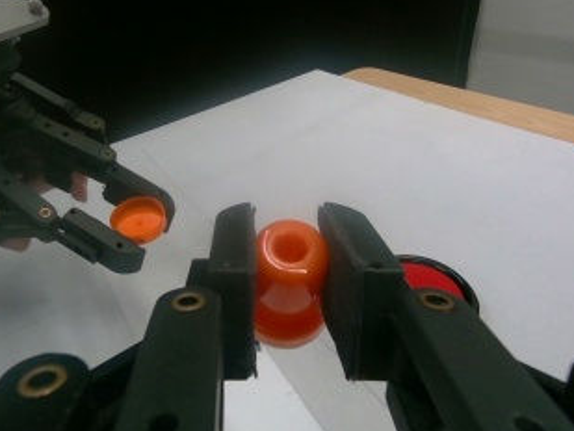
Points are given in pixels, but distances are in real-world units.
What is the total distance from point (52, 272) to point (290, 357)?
203 millimetres

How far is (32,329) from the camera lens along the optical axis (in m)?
0.257

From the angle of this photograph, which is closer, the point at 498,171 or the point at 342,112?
the point at 498,171

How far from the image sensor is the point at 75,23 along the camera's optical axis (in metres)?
0.505

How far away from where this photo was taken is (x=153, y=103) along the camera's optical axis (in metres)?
0.588

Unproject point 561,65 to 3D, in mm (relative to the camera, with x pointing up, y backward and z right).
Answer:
(518, -1475, 946)

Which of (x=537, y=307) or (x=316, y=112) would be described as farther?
(x=316, y=112)

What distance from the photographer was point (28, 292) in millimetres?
285

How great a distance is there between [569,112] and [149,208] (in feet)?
5.736

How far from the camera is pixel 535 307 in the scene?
0.783 ft

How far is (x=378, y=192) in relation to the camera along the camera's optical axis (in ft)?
1.130

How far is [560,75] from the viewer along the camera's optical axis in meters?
1.494

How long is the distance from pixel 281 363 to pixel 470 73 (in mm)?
1763

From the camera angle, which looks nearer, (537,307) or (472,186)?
(537,307)

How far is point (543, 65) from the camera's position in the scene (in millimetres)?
1511

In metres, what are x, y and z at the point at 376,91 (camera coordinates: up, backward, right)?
(0.155, -0.517, 0.111)

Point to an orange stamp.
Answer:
[288, 279]

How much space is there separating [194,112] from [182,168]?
25.4 cm
